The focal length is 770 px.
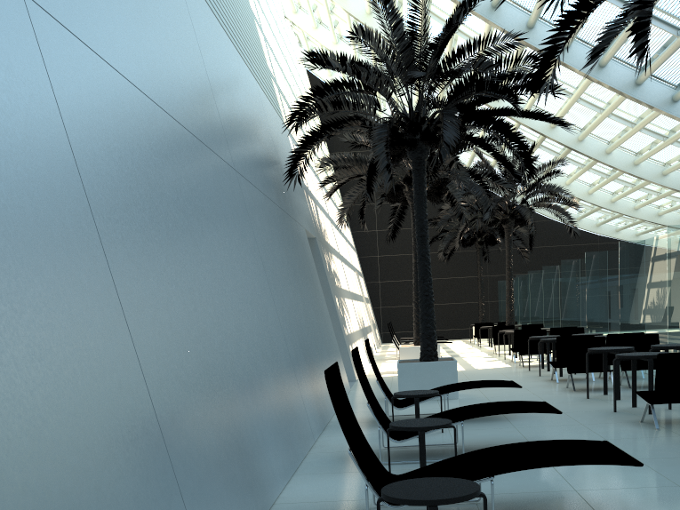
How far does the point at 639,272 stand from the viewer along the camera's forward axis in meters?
15.3

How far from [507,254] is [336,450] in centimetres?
1894

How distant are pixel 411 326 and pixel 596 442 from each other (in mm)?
32333

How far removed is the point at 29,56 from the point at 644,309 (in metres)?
13.6

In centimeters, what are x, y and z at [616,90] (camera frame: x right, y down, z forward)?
(658, -385, 1928)

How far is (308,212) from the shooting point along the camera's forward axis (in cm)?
1732

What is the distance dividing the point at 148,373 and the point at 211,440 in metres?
0.93

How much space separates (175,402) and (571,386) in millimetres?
10596

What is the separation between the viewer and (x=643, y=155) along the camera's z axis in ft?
79.2

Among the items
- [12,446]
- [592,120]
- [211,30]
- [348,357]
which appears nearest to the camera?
[12,446]

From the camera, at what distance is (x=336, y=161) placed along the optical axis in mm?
18865

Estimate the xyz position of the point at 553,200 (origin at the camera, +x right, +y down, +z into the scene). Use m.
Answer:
(6.85, -1.73, 25.43)

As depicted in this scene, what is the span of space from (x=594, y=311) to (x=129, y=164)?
1494 centimetres

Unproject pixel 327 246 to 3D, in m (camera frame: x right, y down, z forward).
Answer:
(-0.31, -0.19, 20.18)

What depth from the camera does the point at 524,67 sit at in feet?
41.4

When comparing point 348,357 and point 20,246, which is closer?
point 20,246

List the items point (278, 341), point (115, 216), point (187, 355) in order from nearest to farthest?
1. point (115, 216)
2. point (187, 355)
3. point (278, 341)

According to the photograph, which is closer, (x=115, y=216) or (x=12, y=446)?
(x=12, y=446)

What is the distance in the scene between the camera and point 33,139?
12.5 feet

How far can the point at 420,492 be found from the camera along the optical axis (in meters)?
4.05

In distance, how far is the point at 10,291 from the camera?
307 cm

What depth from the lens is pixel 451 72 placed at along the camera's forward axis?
41.0ft

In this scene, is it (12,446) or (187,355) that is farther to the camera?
(187,355)
